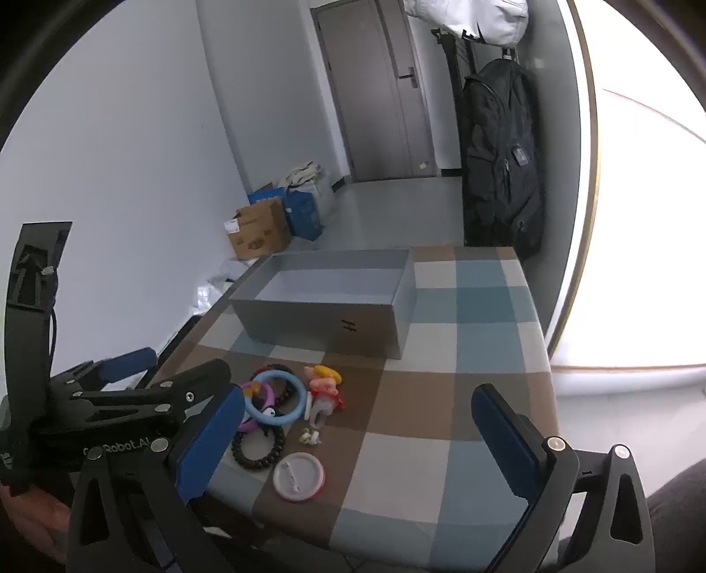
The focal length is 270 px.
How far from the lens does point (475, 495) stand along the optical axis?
0.133 meters

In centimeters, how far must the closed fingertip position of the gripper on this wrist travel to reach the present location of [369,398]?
9.6

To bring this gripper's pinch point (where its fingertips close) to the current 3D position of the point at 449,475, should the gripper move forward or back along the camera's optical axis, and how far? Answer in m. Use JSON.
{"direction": "forward", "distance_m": 0.021}

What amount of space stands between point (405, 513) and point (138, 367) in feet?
0.746

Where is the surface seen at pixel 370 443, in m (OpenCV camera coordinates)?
(0.008, 0.102, 0.184)

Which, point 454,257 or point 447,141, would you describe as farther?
point 447,141

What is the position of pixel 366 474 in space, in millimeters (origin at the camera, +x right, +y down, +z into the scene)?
(4, 117, 164)

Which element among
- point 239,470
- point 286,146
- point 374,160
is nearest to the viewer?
point 239,470

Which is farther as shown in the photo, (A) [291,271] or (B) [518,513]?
(A) [291,271]

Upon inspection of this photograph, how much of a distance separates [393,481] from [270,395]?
0.397 feet

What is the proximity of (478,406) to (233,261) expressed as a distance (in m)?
1.309

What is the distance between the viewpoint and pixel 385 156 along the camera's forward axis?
2287mm

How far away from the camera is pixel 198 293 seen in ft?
3.495

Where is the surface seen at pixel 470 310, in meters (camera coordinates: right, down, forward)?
(0.116, 0.005, 0.272)

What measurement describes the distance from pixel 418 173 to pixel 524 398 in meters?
2.537

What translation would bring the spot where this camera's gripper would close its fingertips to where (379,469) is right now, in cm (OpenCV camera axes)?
(1.2, 7.7, 3.6)

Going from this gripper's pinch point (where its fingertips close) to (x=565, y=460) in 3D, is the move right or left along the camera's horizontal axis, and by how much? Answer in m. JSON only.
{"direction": "right", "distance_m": 0.057}

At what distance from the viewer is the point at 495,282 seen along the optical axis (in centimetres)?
29.8

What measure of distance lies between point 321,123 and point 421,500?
101.42 inches

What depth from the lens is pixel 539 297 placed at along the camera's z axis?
1.589 ft

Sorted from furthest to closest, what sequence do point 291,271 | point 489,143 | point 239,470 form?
point 489,143 > point 291,271 > point 239,470

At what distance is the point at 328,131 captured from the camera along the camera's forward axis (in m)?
2.145

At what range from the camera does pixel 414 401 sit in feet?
0.675

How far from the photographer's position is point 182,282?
100.9cm

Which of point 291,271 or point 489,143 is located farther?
point 489,143

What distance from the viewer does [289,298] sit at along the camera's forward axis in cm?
35.7

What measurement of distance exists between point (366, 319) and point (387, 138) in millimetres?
2502
